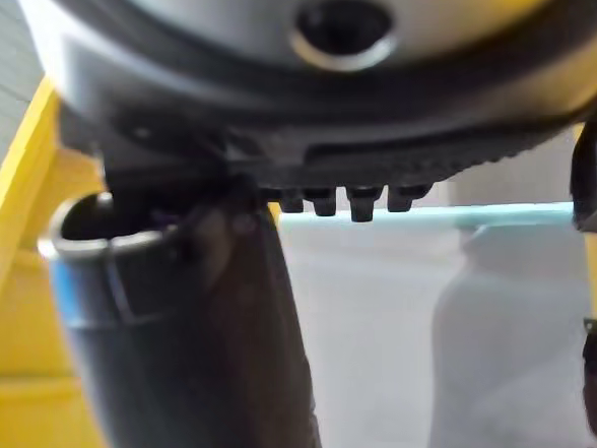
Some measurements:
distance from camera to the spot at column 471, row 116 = 4.7 centimeters
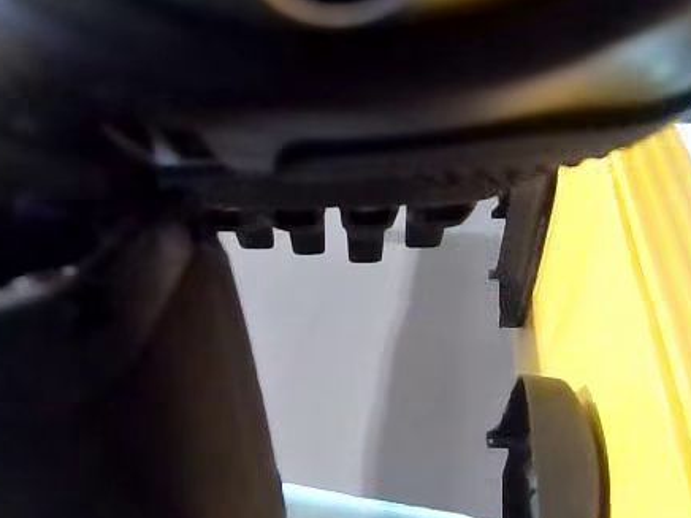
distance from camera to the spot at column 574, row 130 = 7.1 centimeters
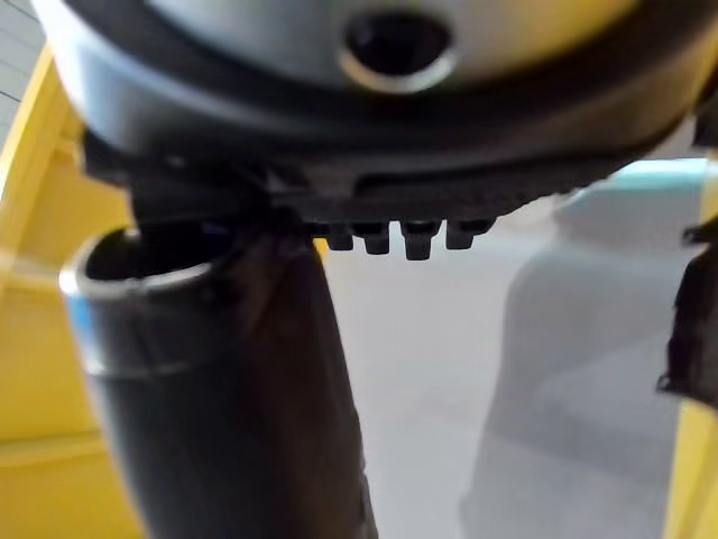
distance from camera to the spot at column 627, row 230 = 15.7 centimeters
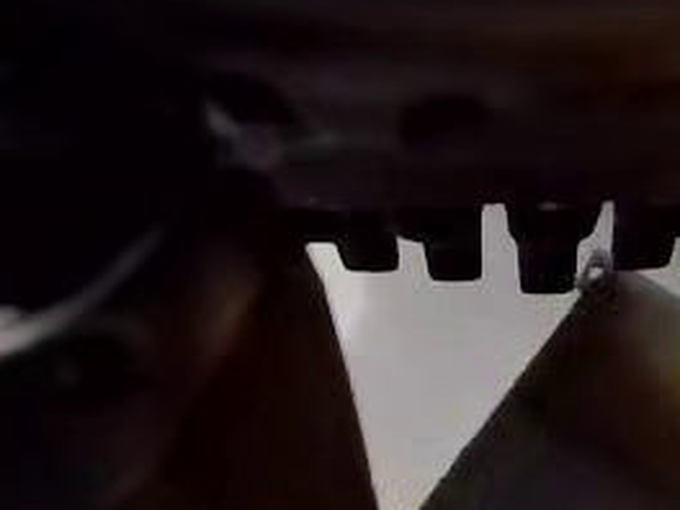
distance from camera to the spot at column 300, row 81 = 6.3 centimeters
